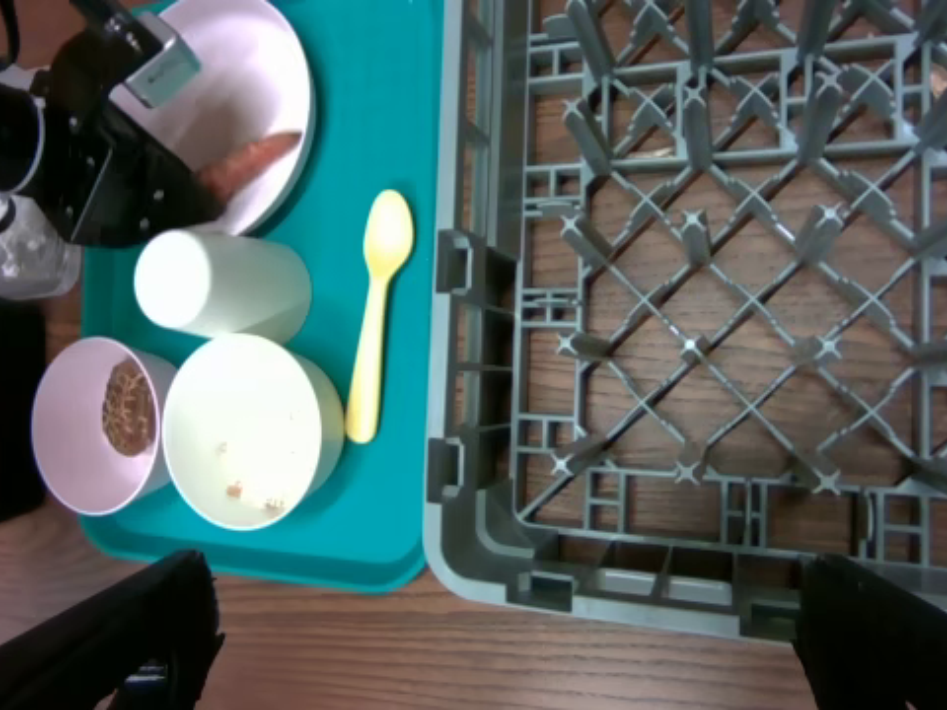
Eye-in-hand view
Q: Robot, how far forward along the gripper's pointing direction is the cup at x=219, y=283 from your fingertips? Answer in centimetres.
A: Looks like 27.8cm.
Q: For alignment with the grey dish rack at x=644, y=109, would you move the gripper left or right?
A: Right, I think.
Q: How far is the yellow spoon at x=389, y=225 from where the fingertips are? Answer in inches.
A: The gap is 13.3in.
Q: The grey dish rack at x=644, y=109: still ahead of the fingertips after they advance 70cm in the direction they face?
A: No
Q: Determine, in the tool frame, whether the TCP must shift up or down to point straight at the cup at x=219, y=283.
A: It's down.
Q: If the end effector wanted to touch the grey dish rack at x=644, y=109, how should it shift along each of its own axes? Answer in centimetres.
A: Go 7.3cm right, 4.7cm up and 29.8cm forward.
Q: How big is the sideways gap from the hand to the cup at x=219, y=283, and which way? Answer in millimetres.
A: It comes to 166mm left.
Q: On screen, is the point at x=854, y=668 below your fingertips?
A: Yes.
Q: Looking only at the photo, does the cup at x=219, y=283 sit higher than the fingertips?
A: Yes.
